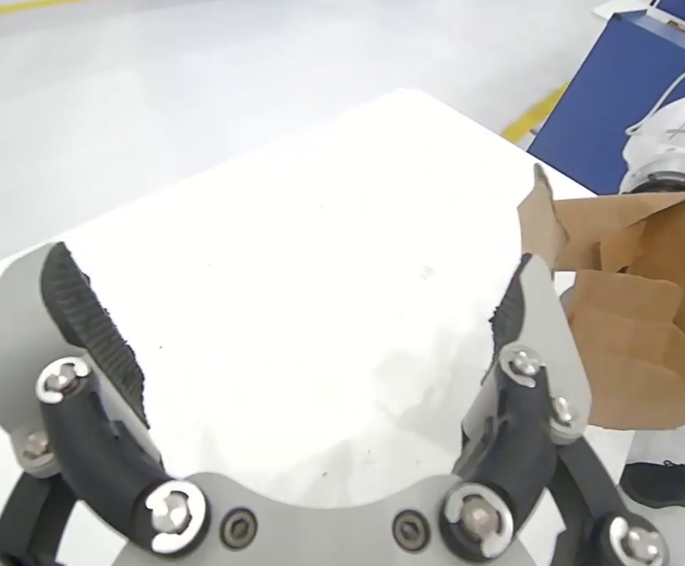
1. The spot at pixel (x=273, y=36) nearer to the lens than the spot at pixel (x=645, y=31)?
no
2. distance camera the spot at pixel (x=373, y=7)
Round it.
289 centimetres
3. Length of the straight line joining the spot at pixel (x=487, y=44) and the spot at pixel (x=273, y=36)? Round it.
166 centimetres
